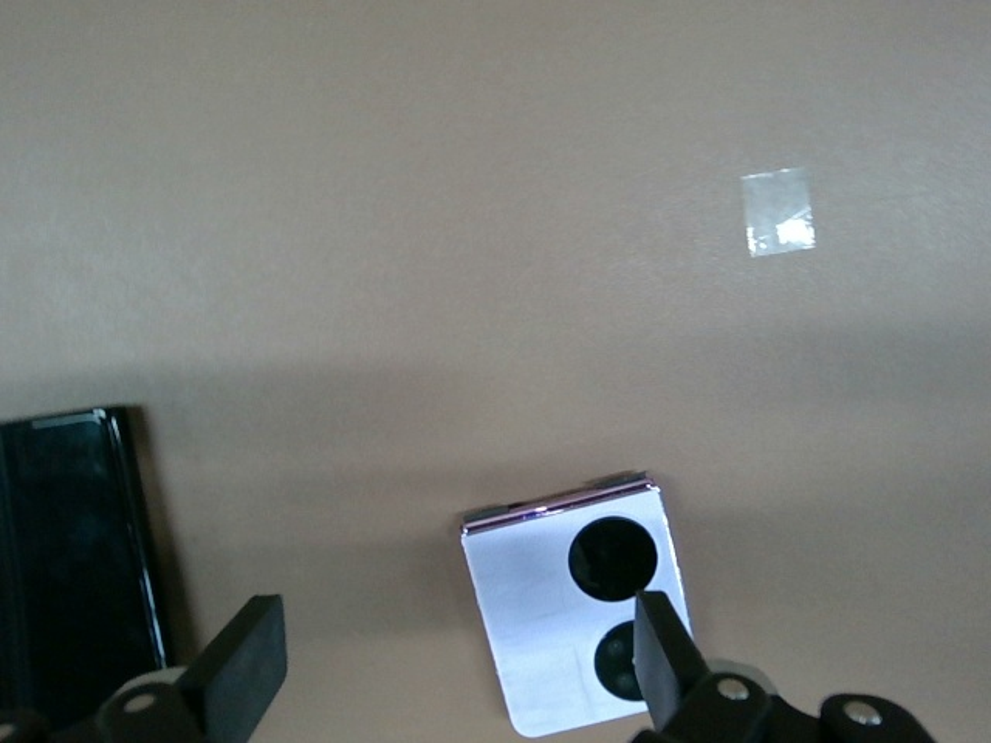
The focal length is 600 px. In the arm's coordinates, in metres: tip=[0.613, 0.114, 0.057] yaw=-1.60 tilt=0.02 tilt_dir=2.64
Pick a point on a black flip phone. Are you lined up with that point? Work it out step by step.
Black flip phone: at (84, 627)
Spot straight below the gripper: (472, 536)
Gap right in the picture ≈ -0.145 m
Gap up in the picture ≈ -0.034 m
Picture right, in the arm's axes = (cos(yaw), sin(yaw)) = (cos(-1.60), sin(-1.60)) = (-0.029, -1.000)
Picture up, in the arm's axes = (-sin(yaw), cos(yaw)) = (1.000, -0.029)
Move = gap right × picture right + gap up × picture up = -0.145 × (-0.029, -1.000) + (-0.034) × (1.000, -0.029) = (-0.030, 0.146) m
Goal = tip + move = (0.613, 0.114) + (-0.030, 0.146) = (0.583, 0.260) m
Distance to move = √((-0.030)² + 0.146²) = 0.149 m
Lined up (within 0.02 m)? 0.149 ≥ 0.02, so no
